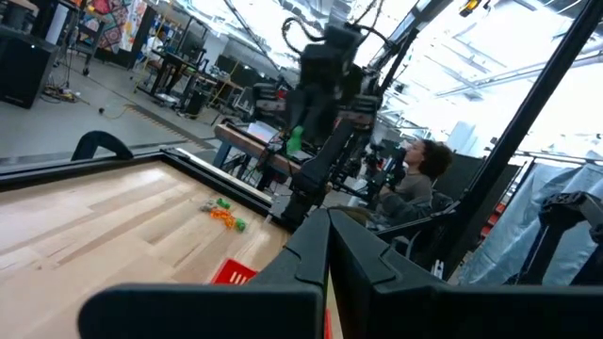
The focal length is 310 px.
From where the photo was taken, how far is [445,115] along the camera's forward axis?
4.704 metres

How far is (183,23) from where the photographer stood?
503.4 centimetres

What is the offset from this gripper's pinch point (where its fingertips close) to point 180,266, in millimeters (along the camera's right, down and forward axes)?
(-183, 113, 318)

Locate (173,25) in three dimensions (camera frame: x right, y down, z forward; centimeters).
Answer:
(-217.3, -245.0, 507.3)

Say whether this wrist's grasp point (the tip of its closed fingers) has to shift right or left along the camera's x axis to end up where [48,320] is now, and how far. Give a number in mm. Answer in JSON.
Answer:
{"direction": "left", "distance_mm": 235}

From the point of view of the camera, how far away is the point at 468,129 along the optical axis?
455.0 cm

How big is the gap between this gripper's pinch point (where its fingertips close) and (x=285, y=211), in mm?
665

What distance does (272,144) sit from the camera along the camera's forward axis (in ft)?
6.246

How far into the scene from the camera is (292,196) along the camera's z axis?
775 mm

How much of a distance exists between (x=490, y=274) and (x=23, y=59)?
434.9 cm

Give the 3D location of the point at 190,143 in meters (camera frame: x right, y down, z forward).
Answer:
(-1.530, -0.385, 4.137)

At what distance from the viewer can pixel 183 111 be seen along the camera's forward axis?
5.392 meters

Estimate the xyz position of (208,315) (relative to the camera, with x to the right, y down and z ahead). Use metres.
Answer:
(-0.011, 0.017, 0.035)

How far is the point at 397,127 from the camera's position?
4793mm

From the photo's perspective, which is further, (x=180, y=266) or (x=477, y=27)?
(x=477, y=27)

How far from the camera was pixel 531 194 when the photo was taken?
2545mm

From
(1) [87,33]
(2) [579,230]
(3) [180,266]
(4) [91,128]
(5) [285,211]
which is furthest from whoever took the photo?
(1) [87,33]

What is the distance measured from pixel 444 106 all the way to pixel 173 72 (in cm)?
453.8

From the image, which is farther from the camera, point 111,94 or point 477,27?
point 111,94

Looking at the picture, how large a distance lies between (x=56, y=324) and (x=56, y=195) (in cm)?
23.4

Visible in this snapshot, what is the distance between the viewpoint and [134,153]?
26.11 inches

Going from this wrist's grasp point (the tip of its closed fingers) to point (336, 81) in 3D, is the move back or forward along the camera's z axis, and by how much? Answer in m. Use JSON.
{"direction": "forward", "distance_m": 0.334}

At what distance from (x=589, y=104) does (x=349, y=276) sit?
4.508 meters

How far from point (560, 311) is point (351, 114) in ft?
1.419

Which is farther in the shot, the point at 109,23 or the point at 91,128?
the point at 109,23

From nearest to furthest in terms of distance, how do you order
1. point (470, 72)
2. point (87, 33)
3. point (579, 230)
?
point (579, 230), point (470, 72), point (87, 33)

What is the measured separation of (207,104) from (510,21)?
4533mm
